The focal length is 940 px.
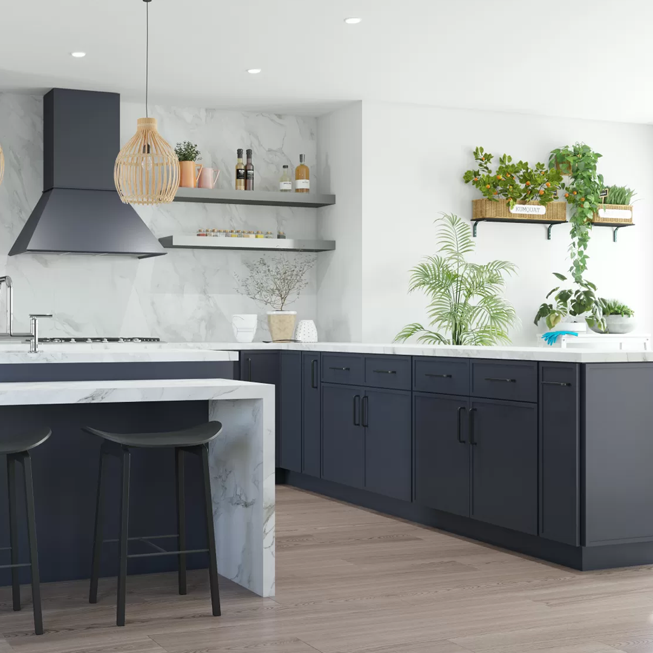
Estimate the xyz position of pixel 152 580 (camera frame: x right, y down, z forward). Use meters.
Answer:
(-0.67, 0.97, 3.60)

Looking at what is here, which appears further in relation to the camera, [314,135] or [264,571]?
[314,135]

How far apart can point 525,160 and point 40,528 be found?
15.3 feet

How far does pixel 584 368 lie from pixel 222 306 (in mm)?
3517

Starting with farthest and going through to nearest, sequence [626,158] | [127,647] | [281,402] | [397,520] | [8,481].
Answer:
[626,158]
[281,402]
[397,520]
[8,481]
[127,647]

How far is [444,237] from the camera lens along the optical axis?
21.8ft

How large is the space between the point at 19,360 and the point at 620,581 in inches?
97.1

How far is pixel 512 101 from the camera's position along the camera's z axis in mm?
6527

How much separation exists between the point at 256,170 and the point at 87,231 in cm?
138

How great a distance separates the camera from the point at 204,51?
535 centimetres

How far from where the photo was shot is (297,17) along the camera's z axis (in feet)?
15.6

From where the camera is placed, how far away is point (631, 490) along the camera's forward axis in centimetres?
378

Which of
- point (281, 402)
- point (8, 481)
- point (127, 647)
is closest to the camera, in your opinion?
point (127, 647)

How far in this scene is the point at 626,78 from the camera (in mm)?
6031

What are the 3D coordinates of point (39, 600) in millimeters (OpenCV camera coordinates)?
(-895, 855, 2934)

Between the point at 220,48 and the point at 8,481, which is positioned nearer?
the point at 8,481

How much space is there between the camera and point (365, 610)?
10.6 ft

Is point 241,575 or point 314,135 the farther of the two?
point 314,135

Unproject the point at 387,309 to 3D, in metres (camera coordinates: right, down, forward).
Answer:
(0.42, -0.11, 6.47)

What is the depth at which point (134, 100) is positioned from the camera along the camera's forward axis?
648 cm

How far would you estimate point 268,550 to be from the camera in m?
3.34

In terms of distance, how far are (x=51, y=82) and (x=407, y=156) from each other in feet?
7.93

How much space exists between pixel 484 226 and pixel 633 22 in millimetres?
2105
